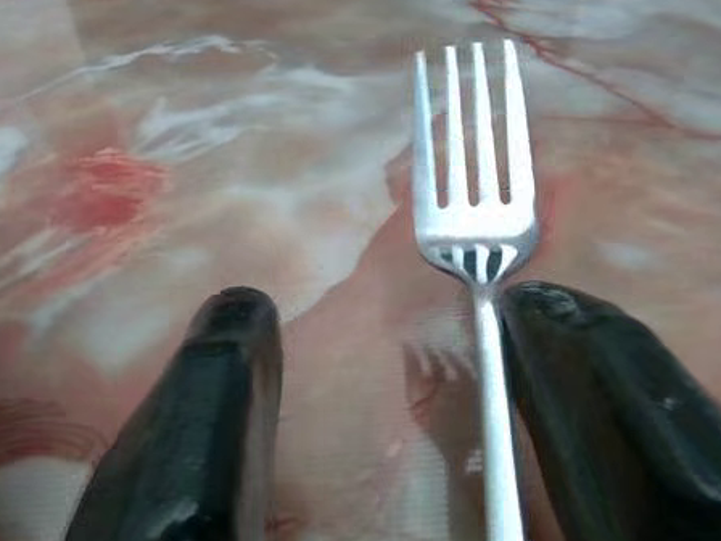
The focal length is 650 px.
> Guess how far the spot at pixel x=401, y=337 is from the lens. Use inches.
5.6
> At what distance from the camera does the spot at pixel x=346, y=525 appear in inches?
4.3
> What distance separates the spot at pixel x=575, y=450 from the spot at pixel x=597, y=71 in inches?
7.7
> From where the camera is, is the spot at pixel x=649, y=271 the more distant one compared to the spot at pixel x=597, y=71? Reply YES or NO.
NO
> Estimate the distance between the camera and the spot at pixel x=575, y=450. Use inches.
3.1
> Verify: the spot at pixel x=369, y=137 has smaller depth from the camera than the spot at pixel x=44, y=256. Reply YES or NO.
NO
